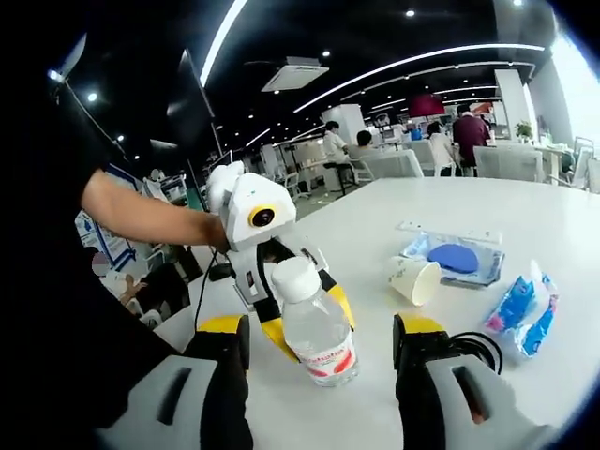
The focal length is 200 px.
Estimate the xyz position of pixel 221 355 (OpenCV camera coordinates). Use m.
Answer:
(-0.040, 0.053, 0.063)

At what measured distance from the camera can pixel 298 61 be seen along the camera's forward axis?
2.359 m

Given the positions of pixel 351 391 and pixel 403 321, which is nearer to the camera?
pixel 403 321

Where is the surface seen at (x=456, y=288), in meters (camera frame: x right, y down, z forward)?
(0.241, 0.104, 0.276)

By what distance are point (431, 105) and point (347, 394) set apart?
11.935ft

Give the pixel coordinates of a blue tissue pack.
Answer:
(525, 309)

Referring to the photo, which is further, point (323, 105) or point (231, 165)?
point (323, 105)

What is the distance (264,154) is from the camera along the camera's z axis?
17.525ft

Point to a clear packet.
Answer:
(455, 258)

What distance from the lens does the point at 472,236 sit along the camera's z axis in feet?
1.242

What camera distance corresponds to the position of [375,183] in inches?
45.05

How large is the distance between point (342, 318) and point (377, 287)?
245 millimetres

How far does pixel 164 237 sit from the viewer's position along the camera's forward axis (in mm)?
248

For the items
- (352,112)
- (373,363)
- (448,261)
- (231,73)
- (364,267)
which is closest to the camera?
(373,363)

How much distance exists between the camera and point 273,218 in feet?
0.598

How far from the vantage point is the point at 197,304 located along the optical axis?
0.461m

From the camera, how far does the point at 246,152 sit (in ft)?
17.301

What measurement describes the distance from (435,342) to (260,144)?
6.134m

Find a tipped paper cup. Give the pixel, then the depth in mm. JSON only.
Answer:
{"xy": [415, 278], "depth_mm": 262}

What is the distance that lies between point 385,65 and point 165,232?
15.227 feet
